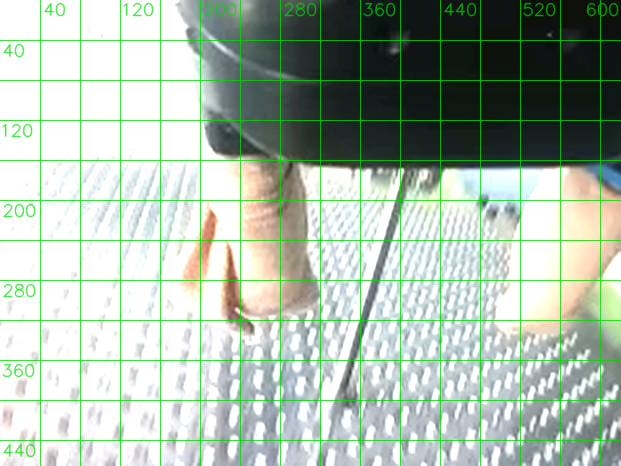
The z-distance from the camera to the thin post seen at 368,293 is 35 cm.
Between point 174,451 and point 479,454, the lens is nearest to point 174,451.
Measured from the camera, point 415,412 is 37 cm away.
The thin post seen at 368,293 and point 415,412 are 7 cm apart.
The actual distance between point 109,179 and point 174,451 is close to 29 cm.
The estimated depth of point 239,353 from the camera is 38 cm.
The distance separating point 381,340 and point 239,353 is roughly 9 cm.
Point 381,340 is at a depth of 43 cm.
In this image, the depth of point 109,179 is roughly 55 cm.
